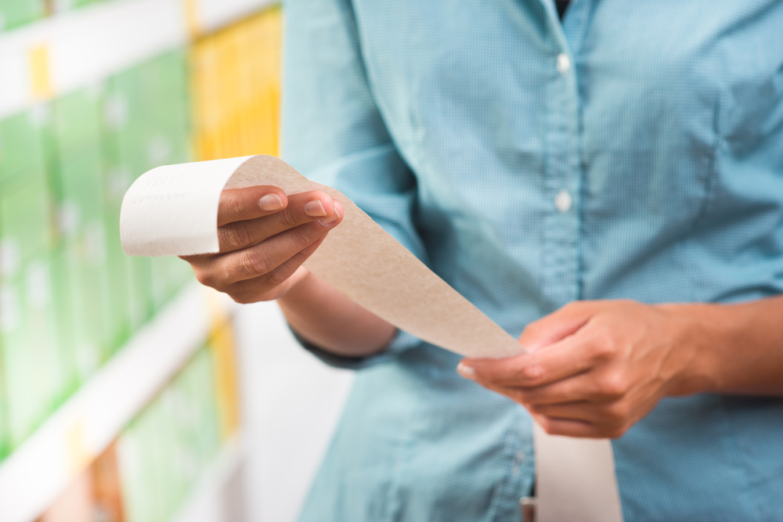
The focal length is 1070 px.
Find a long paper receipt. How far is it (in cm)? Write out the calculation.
Position in the image: (336, 262)
Edge pixels: (135, 181), (521, 347)
Size in the image = √((521 - 135)² + (347 - 181)²) = 420 px
True size ≈ 30.0 cm
Depth = focal length × true size / size in the image = 1070 × 30.0 / 420 = 76.4 cm
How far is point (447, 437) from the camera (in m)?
0.969
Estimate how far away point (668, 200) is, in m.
0.895
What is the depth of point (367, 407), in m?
1.028
